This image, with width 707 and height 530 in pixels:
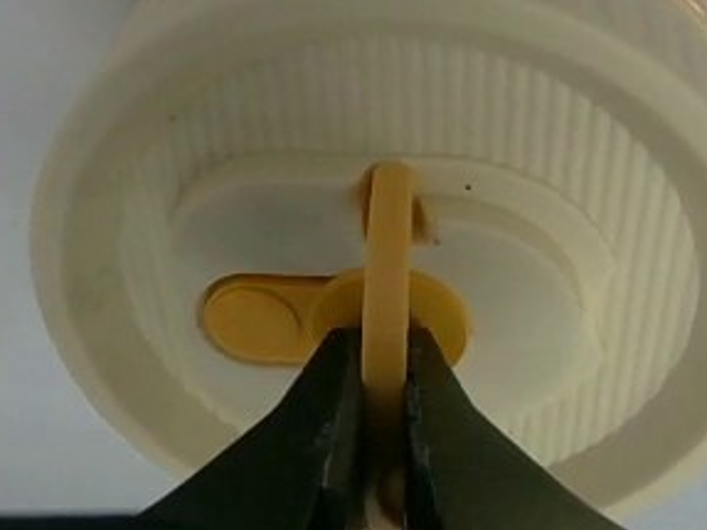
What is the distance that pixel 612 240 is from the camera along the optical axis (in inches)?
5.36

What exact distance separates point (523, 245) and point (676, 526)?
16.6cm

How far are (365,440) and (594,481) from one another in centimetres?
6.2

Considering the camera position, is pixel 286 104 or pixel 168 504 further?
pixel 286 104

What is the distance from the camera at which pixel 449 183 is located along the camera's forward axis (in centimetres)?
13.1

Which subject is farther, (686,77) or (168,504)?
(686,77)

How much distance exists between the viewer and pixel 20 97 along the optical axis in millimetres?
205

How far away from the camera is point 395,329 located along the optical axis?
12.4 centimetres

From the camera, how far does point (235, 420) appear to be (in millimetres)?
163

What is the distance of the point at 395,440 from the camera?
118mm

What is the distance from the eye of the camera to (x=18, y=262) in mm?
236

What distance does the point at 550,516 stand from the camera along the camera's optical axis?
79 mm

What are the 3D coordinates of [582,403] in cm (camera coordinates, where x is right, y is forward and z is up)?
(3.7, 15.6, -2.2)

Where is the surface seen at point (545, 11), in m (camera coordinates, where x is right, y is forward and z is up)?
(0.023, 0.113, 0.030)

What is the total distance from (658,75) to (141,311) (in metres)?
0.085

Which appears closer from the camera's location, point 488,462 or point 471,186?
point 488,462

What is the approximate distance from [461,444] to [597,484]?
75mm
